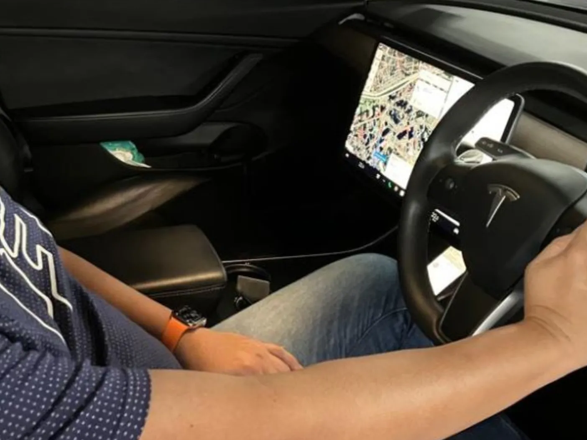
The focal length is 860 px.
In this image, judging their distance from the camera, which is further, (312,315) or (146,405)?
(312,315)

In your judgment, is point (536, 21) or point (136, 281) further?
point (536, 21)

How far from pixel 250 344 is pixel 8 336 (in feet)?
1.68

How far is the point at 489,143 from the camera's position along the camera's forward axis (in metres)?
1.25

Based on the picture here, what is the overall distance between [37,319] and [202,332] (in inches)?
16.7

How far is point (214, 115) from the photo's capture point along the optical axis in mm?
2258

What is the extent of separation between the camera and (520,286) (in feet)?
3.51

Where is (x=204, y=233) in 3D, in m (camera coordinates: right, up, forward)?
(-0.21, -0.03, 1.99)

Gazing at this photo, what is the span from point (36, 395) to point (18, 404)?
0.02 metres

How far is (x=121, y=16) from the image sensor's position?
2.11m

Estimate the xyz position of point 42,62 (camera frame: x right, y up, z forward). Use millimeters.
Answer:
(-616, 388, 2065)

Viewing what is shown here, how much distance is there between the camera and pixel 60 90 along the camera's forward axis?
6.89 ft

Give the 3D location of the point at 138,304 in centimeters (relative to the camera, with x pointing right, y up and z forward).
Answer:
(-24, -13, 132)

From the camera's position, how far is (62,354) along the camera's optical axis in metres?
0.86

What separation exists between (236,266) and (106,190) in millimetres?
414

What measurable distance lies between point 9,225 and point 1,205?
0.13 ft

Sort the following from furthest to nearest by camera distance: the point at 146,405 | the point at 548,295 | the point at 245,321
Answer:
the point at 245,321
the point at 548,295
the point at 146,405

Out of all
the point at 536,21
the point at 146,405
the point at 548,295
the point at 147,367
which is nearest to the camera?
the point at 146,405

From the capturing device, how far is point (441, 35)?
180 cm

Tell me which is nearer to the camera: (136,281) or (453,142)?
(453,142)

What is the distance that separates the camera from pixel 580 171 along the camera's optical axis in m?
1.14

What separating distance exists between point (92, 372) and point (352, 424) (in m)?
0.26

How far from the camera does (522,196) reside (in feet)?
3.58
